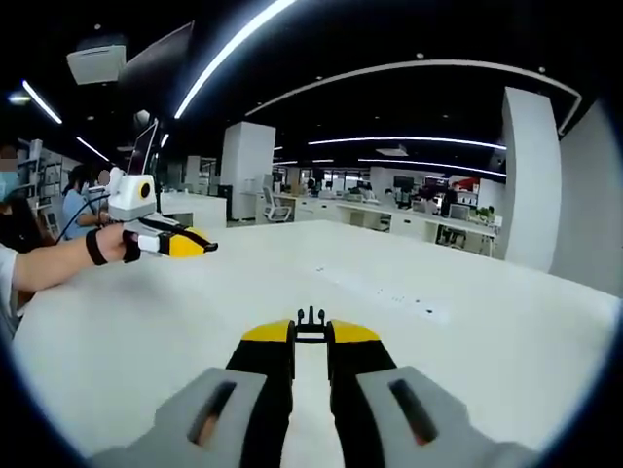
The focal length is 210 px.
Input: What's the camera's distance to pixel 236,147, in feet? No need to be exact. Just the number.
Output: 15
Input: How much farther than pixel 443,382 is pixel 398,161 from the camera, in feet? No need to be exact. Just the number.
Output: 15
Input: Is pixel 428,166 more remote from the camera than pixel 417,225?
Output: yes
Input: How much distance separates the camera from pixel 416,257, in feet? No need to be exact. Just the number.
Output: 2
